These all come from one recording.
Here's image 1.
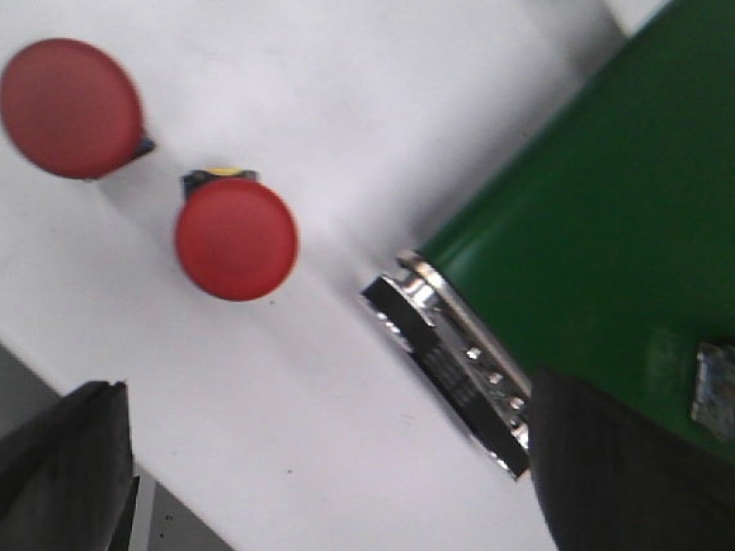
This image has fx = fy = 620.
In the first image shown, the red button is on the left.
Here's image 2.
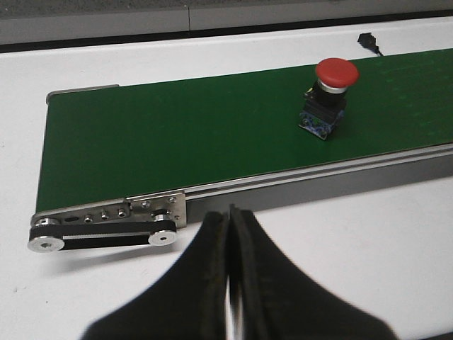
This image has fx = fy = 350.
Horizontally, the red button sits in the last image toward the right.
